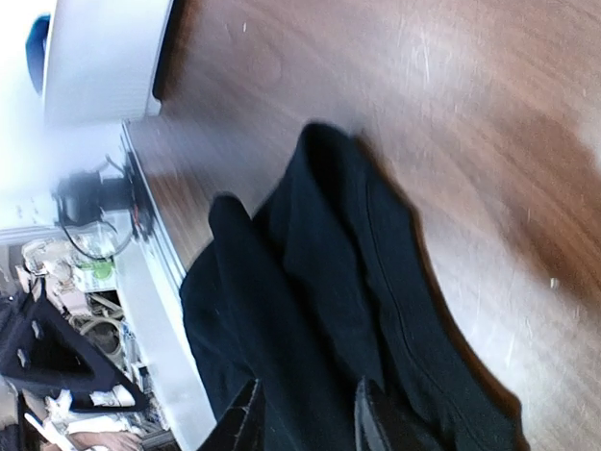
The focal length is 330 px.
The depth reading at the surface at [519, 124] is 106 millimetres.
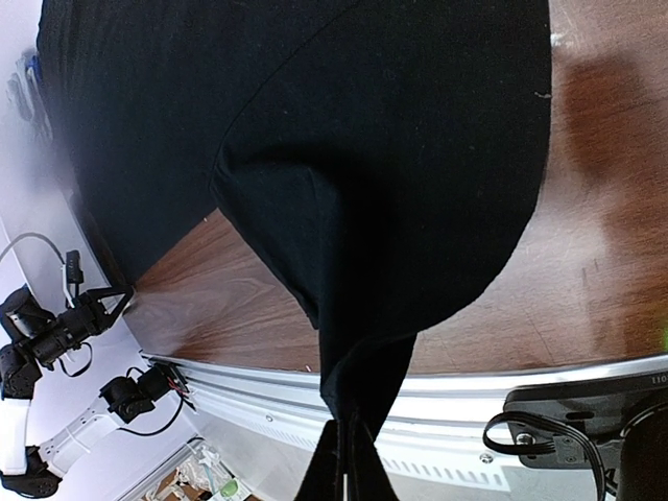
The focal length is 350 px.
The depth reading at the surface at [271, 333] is 300 millimetres.
